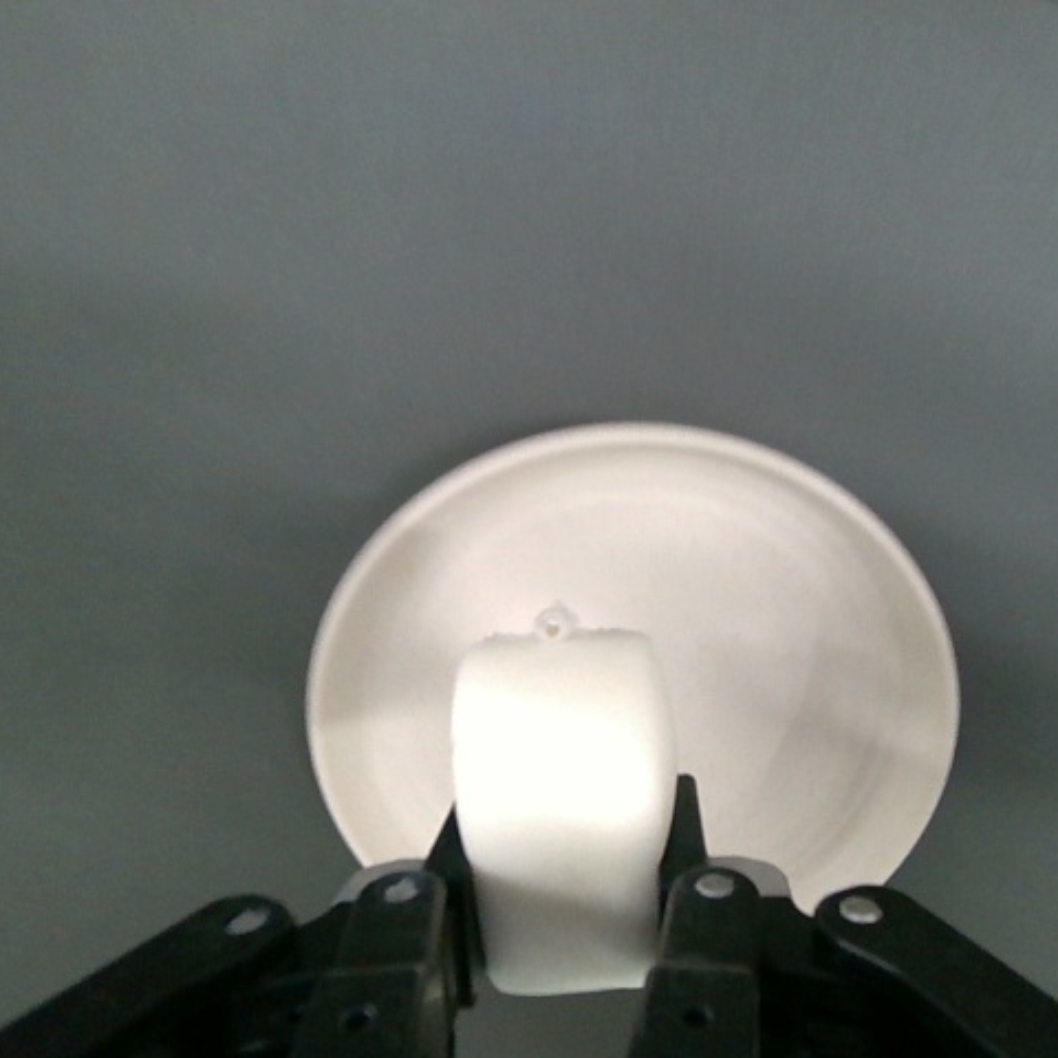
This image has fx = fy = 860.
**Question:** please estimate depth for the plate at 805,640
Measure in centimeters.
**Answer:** 27.4 cm

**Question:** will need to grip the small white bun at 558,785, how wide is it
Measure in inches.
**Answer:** 1.3 in

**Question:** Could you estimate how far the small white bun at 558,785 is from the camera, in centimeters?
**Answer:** 13.1 cm

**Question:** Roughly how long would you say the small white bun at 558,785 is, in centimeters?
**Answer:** 5.6 cm

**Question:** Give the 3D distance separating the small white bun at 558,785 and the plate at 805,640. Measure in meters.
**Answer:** 0.157 m

